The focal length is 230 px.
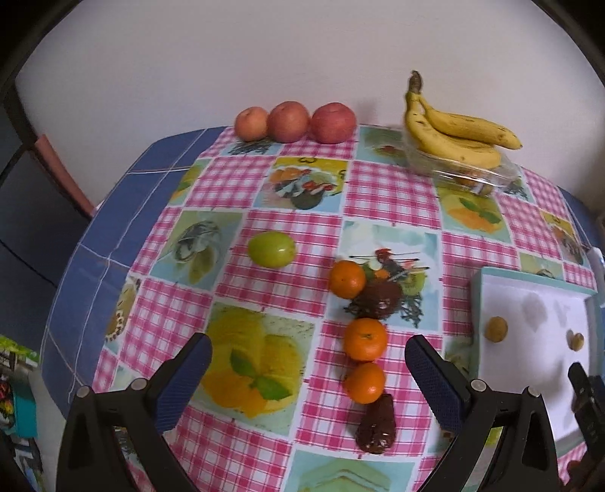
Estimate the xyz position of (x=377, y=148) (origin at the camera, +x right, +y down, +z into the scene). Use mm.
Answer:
(118, -196, 339)

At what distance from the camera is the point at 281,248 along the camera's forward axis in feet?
0.741

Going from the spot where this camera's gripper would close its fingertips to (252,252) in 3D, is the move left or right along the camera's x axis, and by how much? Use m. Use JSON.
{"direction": "left", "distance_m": 0.055}

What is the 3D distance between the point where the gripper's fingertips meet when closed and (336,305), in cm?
9.8

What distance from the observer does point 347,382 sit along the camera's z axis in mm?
167

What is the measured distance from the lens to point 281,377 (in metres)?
0.196

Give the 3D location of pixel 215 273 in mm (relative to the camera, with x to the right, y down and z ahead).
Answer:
(-106, 9, 257)

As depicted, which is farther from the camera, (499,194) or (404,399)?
(499,194)

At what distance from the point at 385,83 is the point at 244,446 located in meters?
0.548

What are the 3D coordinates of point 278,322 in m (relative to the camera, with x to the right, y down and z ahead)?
(-0.027, 0.055, 0.222)

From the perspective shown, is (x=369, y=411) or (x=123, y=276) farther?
(x=123, y=276)

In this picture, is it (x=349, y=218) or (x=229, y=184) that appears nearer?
(x=349, y=218)

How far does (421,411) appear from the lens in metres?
0.163

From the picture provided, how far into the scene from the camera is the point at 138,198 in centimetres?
36.5

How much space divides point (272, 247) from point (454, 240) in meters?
0.210

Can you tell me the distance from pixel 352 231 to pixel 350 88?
0.295 m

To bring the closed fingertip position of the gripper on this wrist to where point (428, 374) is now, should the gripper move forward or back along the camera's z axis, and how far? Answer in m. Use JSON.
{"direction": "back", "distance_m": 0.051}

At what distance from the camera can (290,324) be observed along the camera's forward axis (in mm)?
220

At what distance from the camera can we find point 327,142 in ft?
1.152

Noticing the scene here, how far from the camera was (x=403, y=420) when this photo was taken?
6.39 inches

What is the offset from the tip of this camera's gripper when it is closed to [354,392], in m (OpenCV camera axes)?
(0.038, 0.064, 0.030)

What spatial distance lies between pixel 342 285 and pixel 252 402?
139 millimetres

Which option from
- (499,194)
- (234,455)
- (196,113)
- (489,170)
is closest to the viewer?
(234,455)

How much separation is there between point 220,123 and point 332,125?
0.980ft

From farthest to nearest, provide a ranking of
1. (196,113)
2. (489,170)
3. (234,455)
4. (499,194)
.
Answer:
(196,113) > (499,194) > (489,170) > (234,455)

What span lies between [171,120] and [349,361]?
0.658 meters

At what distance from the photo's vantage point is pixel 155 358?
212mm
